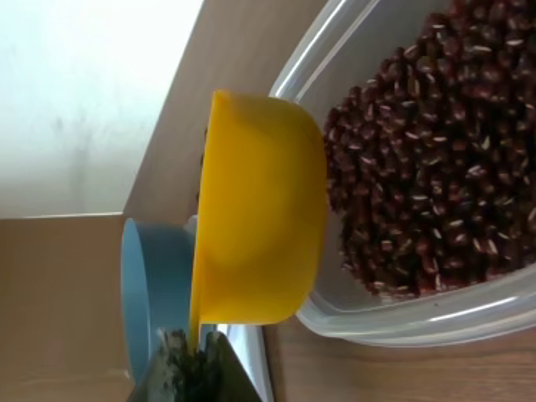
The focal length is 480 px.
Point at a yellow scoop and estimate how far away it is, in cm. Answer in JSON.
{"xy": [262, 184], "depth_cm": 10.2}
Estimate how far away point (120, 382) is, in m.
1.185
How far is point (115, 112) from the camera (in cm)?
81.8
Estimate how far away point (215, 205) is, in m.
0.101
